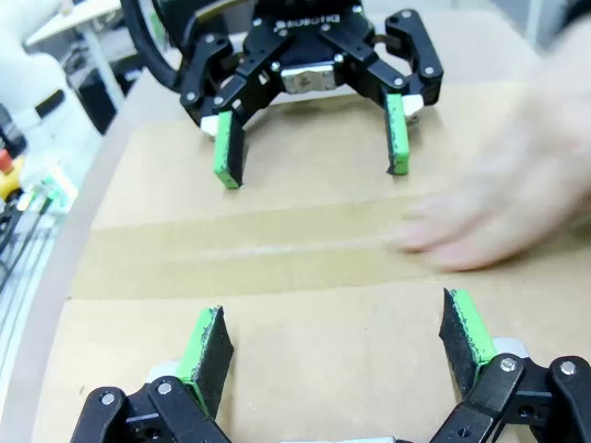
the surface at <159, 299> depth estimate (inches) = 7
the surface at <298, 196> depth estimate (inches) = 8
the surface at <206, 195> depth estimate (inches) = 8
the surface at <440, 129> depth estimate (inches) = 9
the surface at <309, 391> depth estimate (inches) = 5
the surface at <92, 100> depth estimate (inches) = 67
